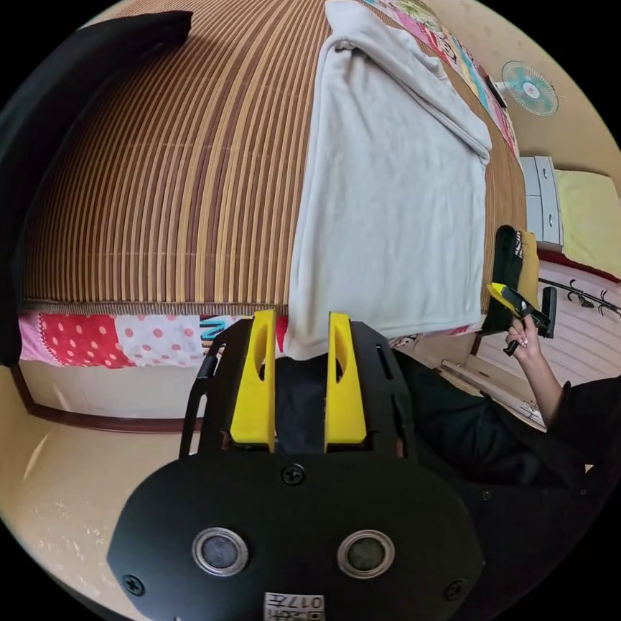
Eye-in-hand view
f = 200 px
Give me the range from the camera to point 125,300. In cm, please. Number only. 14.6
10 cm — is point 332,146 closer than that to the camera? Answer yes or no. no
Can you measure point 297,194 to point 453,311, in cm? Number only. 40.5
